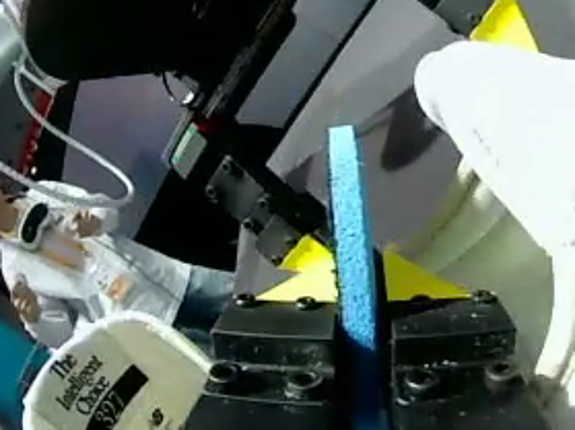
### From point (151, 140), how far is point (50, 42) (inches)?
103.5 inches

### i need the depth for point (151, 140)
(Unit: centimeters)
258.6 centimeters

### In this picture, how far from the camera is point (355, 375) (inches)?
3.5 inches

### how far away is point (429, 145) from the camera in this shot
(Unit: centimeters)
32.5 centimeters

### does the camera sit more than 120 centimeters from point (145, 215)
yes

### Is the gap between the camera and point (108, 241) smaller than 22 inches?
no

